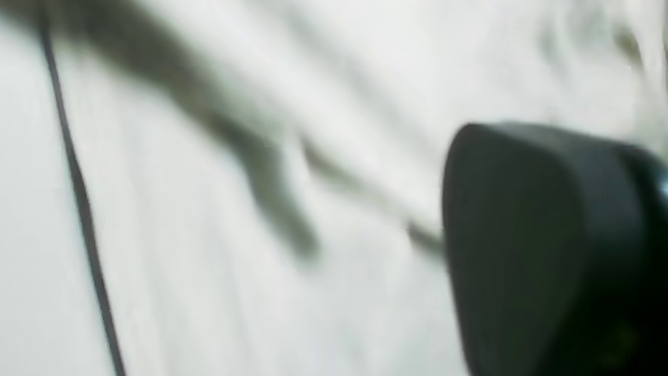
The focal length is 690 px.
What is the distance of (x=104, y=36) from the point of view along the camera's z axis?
9.05 inches

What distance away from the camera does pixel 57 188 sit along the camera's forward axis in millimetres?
213

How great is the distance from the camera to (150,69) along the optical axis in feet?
0.805

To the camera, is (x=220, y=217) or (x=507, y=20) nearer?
(x=220, y=217)

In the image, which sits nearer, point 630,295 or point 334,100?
point 630,295

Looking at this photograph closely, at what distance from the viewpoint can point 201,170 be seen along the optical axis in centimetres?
26.2

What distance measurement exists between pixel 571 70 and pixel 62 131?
45.7 centimetres

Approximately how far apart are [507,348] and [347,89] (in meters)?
0.262

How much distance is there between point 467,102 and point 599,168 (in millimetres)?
361

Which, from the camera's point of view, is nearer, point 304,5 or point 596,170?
point 596,170

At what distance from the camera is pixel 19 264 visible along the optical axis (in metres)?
0.201

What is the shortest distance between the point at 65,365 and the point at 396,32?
241 millimetres

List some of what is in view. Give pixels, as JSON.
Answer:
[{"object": "thin dark cable", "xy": [90, 249]}]

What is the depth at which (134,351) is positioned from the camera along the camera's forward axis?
236mm

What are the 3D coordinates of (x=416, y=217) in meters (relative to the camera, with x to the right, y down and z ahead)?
(0.041, 0.016, 0.377)

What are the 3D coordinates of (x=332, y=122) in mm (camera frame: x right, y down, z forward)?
(-2, -30, 326)

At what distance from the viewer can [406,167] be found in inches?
14.67

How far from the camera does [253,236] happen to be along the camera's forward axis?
0.284m
